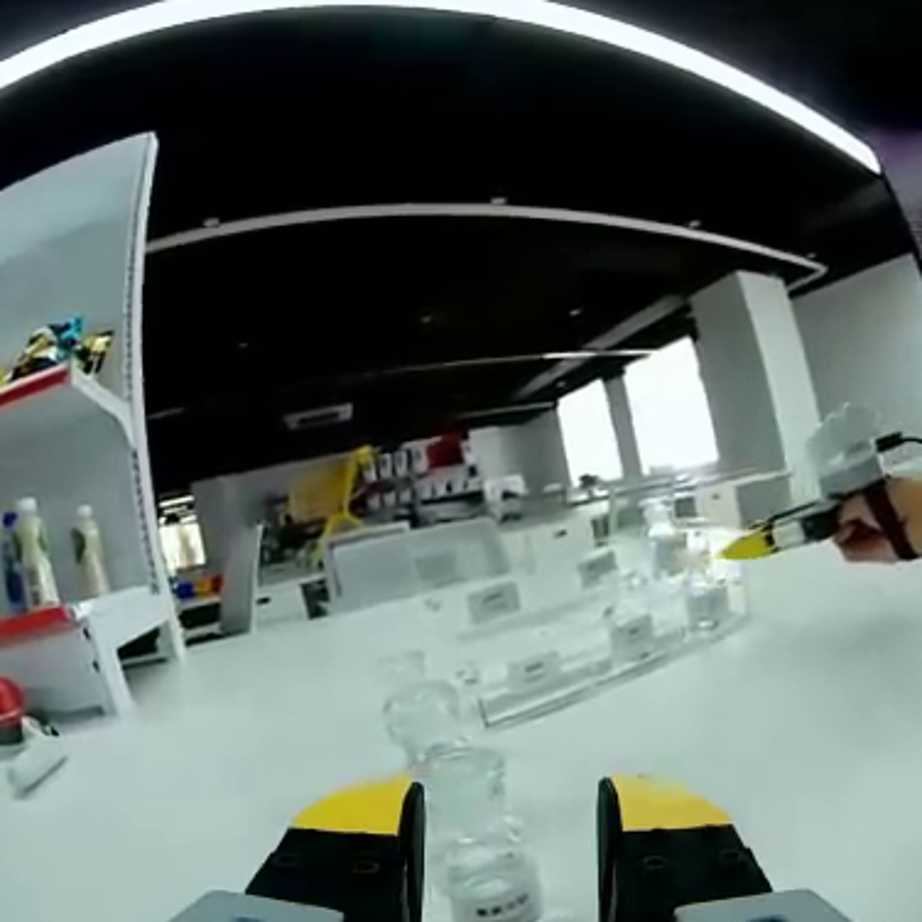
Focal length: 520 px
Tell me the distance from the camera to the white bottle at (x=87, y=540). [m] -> 0.740 m
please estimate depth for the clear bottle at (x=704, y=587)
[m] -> 0.542 m
